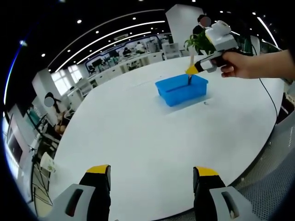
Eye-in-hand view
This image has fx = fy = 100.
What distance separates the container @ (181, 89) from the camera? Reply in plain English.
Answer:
It's 27.3 centimetres away.
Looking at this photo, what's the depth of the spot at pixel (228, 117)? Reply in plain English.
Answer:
Around 21.3 centimetres.
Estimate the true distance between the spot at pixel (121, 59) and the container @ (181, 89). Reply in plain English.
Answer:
About 551.0 centimetres apart.
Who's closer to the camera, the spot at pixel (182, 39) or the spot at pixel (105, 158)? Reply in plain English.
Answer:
Looks like the spot at pixel (105, 158).
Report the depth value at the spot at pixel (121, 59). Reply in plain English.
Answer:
434.7 centimetres or so.
